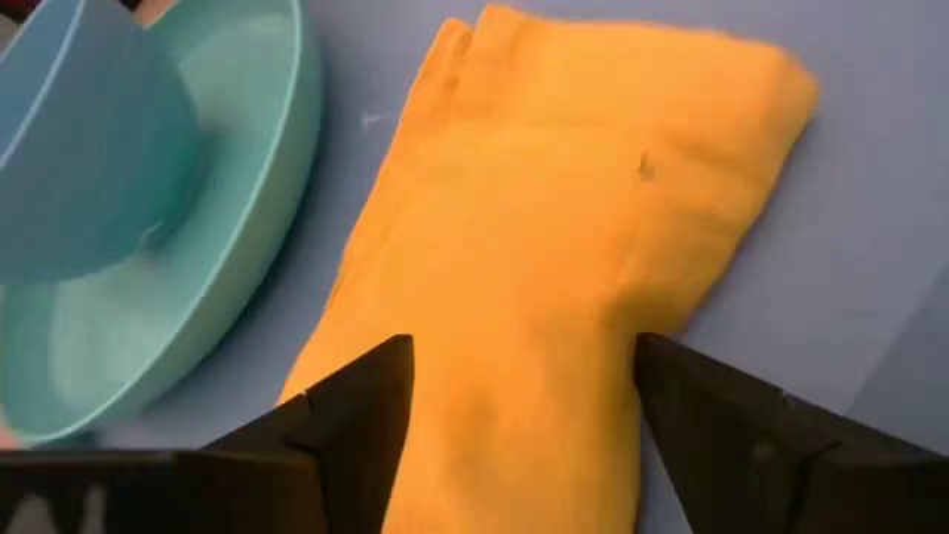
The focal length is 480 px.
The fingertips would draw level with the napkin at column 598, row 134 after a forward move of 0.044 m.
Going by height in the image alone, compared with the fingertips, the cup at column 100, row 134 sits higher.
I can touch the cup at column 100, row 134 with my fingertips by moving 0.165 m left, 0.039 m up and 0.105 m forward.
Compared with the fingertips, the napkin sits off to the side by 0.024 m right.
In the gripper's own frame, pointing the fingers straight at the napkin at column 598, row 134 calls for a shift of 0.024 m right and 0.044 m up.
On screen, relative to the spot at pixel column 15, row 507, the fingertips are higher.
